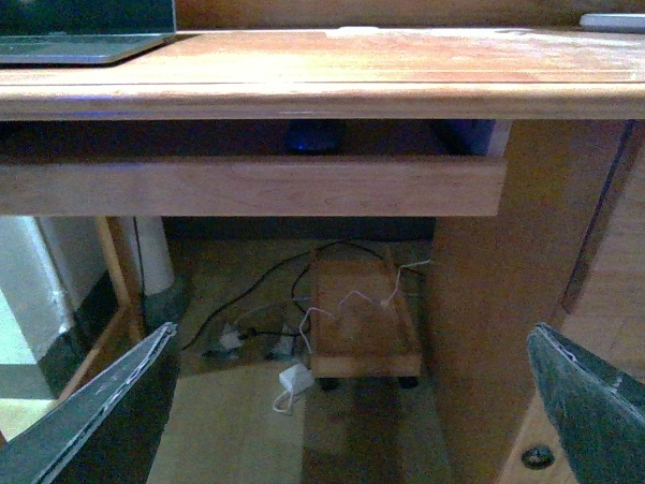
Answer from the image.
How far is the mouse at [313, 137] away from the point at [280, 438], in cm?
73.2
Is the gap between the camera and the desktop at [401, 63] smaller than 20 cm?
nope
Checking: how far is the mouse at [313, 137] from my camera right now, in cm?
35.7
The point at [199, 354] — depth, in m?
1.056
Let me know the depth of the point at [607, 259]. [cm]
39.9
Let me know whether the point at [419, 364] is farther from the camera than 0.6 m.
yep
